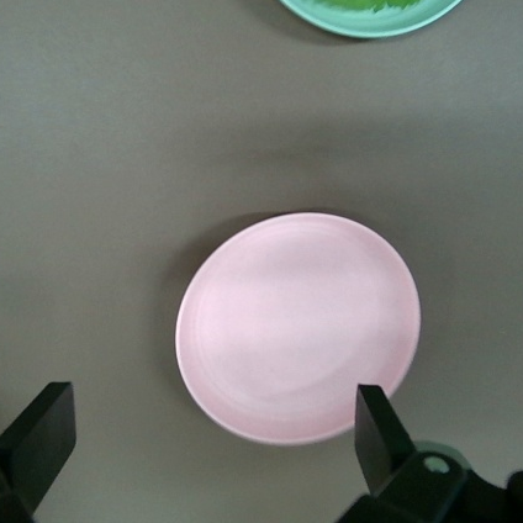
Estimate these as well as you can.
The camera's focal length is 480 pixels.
In the gripper's forward direction, the gap from the tips to the pink plate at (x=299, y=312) measures 234 mm.
Relative to the jaws, the side-to-side position of the pink plate is 56 mm to the right.
